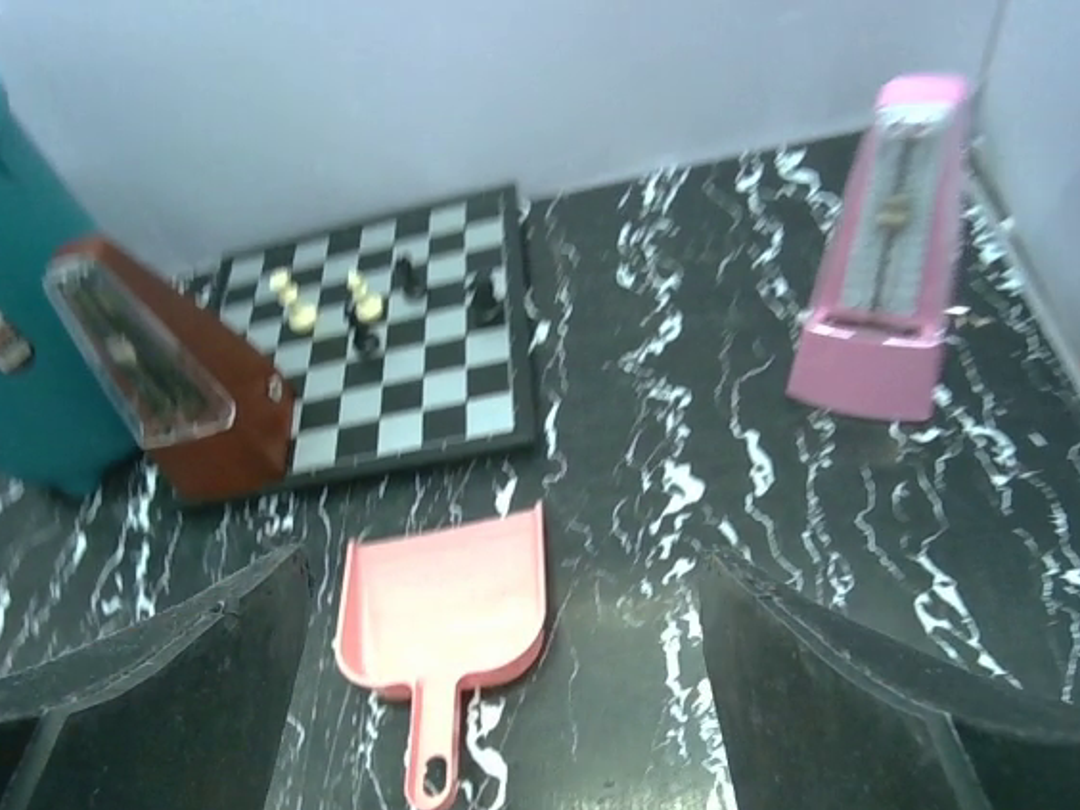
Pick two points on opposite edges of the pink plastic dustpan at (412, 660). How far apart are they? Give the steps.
Actual span ≈ 12.7 cm
Endpoints: (337, 660), (535, 660)
Span in pixels = 535 − 337 = 198 px
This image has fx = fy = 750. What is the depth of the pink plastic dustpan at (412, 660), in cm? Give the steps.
Distance from the camera = focal length × actual span ÷ span in pixels = 750 × 12.7 ÷ 198 = 48.1 cm
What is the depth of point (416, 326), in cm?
64.3
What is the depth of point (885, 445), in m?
0.493
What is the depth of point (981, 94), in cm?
64.6
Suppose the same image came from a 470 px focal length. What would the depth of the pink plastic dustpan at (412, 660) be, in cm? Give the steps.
Distance from the camera = focal length × actual span ÷ span in pixels = 470 × 12.7 ÷ 198 = 30.1 cm
